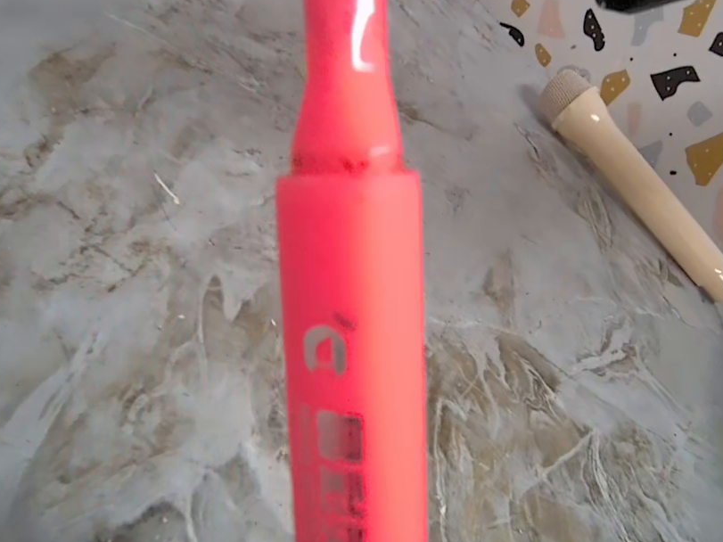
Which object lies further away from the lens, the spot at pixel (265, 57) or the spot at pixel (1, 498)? The farther one is the spot at pixel (265, 57).
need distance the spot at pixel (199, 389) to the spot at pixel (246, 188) Best guess: 11 centimeters.
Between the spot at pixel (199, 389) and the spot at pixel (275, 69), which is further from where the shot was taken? The spot at pixel (275, 69), I'd say.
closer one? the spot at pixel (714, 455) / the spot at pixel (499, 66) The spot at pixel (714, 455) is closer to the camera.
